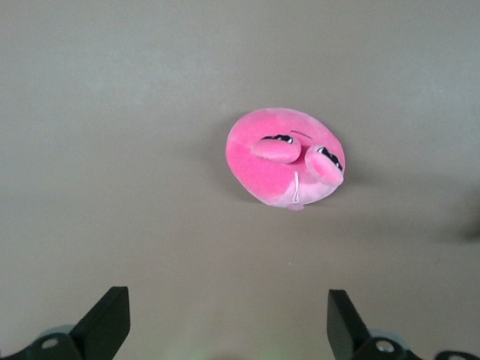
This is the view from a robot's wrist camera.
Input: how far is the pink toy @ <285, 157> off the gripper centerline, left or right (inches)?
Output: 2.1 in right
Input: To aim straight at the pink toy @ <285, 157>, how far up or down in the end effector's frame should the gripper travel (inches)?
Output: 2.8 in up
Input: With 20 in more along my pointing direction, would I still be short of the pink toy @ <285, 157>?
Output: nope
